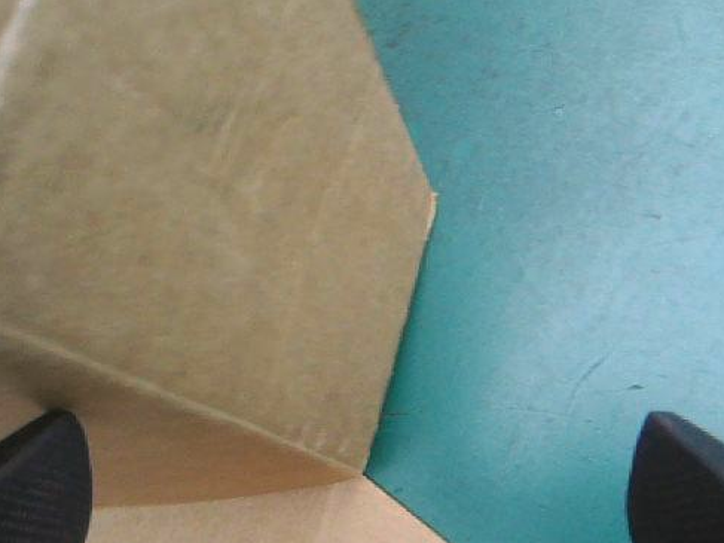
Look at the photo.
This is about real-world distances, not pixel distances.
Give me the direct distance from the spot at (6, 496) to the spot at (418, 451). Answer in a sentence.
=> As the crow flies, the spot at (6, 496) to the spot at (418, 451) is 168 mm.
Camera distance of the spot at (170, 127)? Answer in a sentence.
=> The estimated depth of the spot at (170, 127) from the camera is 117 mm.
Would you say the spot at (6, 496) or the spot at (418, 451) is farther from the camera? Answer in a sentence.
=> Between the spot at (6, 496) and the spot at (418, 451), the more distant from the lens is the spot at (418, 451).
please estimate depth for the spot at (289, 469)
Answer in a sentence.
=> The spot at (289, 469) has a depth from the camera of 212 mm.
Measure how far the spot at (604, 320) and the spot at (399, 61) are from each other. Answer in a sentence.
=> The distance separating the spot at (604, 320) and the spot at (399, 61) is roughly 124 mm.
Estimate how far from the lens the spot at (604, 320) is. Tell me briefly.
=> The depth of the spot at (604, 320) is 239 mm.
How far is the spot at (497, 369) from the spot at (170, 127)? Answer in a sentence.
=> From the spot at (497, 369) to the spot at (170, 127) it is 159 mm.
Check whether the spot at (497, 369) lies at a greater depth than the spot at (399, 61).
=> No
